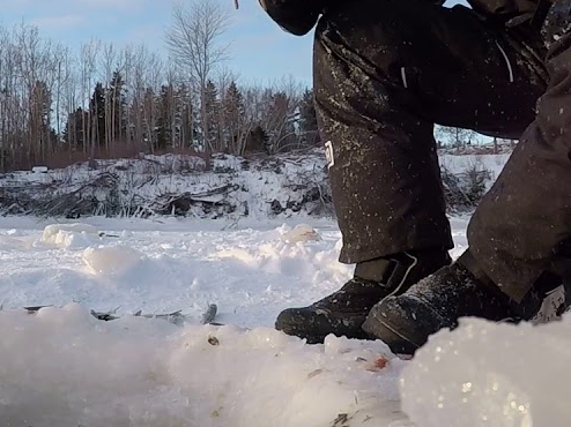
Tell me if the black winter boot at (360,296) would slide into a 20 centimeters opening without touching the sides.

yes

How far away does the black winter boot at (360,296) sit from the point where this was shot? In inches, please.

The camera is 59.1 inches from the black winter boot at (360,296).

